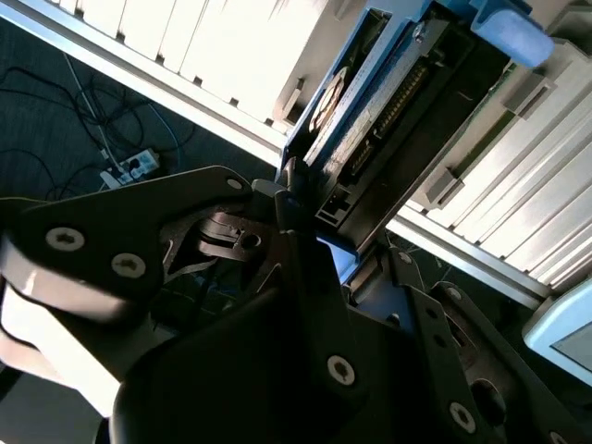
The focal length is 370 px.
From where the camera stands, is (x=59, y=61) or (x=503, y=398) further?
(x=59, y=61)

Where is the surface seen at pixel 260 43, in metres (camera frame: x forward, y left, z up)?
(0.333, 0.031, 0.162)

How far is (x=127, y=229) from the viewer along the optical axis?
0.08m

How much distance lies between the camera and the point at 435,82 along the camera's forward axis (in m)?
0.11

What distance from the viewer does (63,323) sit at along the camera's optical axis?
0.208ft

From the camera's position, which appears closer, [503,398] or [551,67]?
[503,398]

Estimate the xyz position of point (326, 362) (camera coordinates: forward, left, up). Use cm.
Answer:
(6.6, -0.6, -2.6)

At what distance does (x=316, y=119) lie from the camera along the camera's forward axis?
0.617 feet

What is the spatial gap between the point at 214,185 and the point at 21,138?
5.079 ft

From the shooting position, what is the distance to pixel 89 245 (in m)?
0.07

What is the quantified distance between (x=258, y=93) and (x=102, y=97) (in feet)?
3.54

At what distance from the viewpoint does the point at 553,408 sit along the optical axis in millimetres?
89

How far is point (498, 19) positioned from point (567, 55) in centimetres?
28.2

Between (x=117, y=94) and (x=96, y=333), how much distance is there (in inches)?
52.50

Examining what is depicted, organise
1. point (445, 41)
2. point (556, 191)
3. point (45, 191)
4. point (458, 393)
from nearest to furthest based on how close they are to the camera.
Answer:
1. point (458, 393)
2. point (445, 41)
3. point (556, 191)
4. point (45, 191)

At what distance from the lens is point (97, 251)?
0.07 metres

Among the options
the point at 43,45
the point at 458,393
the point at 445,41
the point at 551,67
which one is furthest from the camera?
the point at 43,45

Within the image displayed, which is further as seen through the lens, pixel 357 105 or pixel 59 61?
pixel 59 61

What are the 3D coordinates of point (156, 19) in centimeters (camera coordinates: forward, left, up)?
(33.0, 12.5, 18.2)

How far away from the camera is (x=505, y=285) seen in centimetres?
45.6

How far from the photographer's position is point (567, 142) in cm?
36.0

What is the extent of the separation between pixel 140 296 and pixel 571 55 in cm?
37.0

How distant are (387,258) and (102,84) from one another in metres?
1.33
